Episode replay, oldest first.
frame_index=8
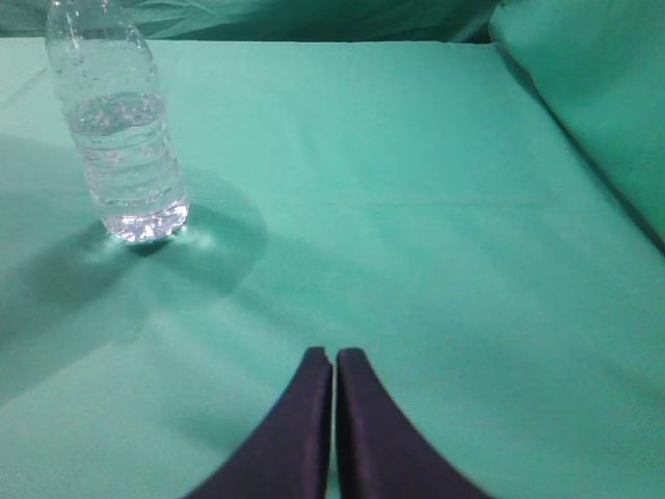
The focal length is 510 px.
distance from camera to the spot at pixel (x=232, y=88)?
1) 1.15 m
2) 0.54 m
2) 0.54 m
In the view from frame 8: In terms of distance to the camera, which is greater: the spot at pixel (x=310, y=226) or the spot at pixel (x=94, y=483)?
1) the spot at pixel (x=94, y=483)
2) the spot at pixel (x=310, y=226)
2) the spot at pixel (x=310, y=226)
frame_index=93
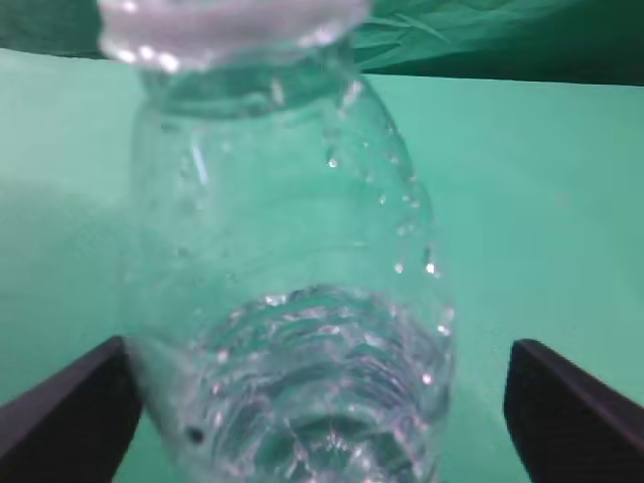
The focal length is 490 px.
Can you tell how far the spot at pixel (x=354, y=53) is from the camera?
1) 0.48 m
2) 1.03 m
1) 0.48 m
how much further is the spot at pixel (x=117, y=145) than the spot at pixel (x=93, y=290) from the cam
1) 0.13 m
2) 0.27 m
1) 0.13 m
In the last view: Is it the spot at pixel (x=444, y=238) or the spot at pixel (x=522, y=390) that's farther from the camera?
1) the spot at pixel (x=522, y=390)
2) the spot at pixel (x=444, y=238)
2) the spot at pixel (x=444, y=238)
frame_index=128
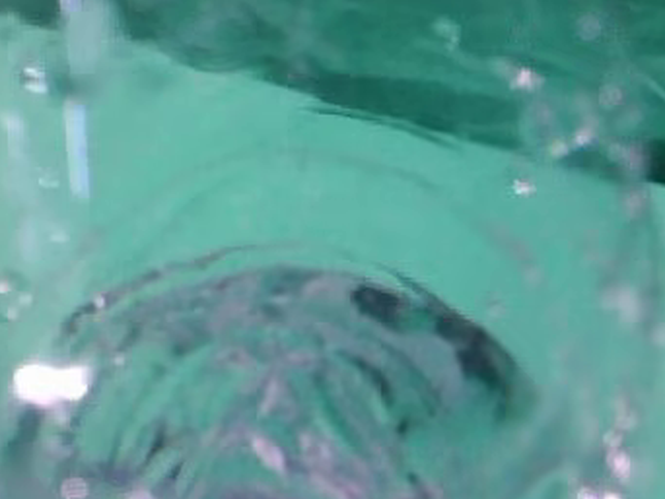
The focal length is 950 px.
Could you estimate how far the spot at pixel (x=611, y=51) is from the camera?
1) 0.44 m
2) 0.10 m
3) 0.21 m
1) 0.44 m
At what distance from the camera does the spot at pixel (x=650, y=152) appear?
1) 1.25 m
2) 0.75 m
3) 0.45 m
3) 0.45 m
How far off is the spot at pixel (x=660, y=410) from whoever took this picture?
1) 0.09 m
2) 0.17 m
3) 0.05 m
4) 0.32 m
4) 0.32 m
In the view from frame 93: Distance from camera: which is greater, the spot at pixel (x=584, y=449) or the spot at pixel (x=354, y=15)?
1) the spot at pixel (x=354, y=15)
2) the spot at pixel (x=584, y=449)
1) the spot at pixel (x=354, y=15)
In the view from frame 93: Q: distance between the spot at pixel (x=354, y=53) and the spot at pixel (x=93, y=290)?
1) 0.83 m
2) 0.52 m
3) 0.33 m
3) 0.33 m
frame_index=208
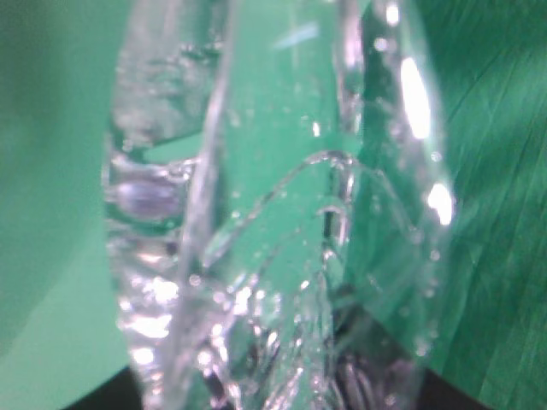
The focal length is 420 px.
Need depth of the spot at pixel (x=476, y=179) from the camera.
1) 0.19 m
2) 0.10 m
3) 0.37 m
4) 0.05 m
3) 0.37 m
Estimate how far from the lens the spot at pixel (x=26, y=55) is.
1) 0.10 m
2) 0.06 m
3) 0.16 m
3) 0.16 m
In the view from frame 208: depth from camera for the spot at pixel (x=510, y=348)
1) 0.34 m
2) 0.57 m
1) 0.34 m
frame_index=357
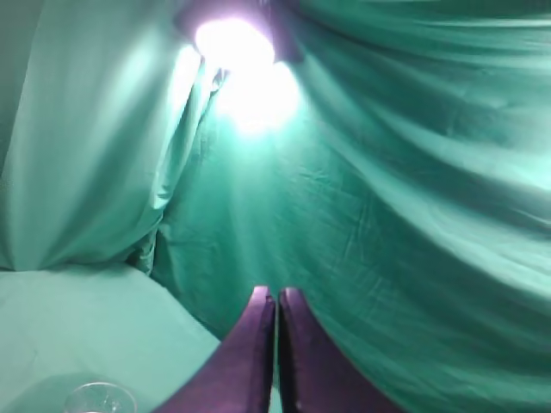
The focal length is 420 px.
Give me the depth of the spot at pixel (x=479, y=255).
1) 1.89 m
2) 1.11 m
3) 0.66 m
3) 0.66 m
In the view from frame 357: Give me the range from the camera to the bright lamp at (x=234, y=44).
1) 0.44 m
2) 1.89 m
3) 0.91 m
3) 0.91 m
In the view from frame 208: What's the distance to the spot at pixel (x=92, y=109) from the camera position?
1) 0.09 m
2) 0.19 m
2) 0.19 m
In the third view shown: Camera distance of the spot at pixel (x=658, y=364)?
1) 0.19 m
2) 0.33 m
2) 0.33 m
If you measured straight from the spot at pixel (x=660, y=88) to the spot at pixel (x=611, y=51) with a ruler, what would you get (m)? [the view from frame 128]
0.03 m
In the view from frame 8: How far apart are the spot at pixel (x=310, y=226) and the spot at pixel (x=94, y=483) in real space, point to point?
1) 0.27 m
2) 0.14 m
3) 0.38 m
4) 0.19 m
4) 0.19 m
